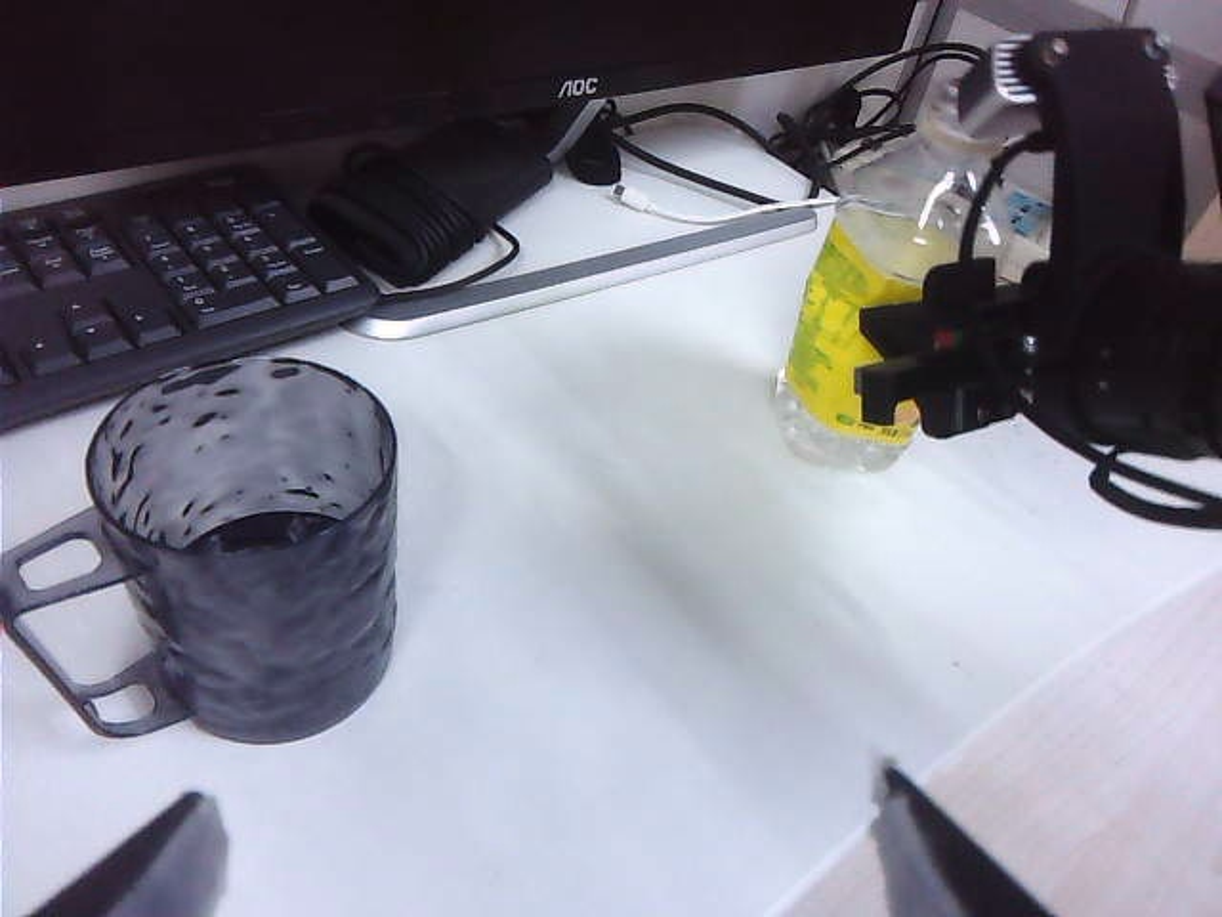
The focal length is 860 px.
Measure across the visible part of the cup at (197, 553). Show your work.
Real span ≈ 10.7 cm
Edges: (196, 720), (200, 369)
Apparent span = √((200 - 196)² + (720 - 369)²) = 351 px
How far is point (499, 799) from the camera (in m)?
0.28
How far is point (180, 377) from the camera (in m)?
0.25
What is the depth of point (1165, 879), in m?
0.34
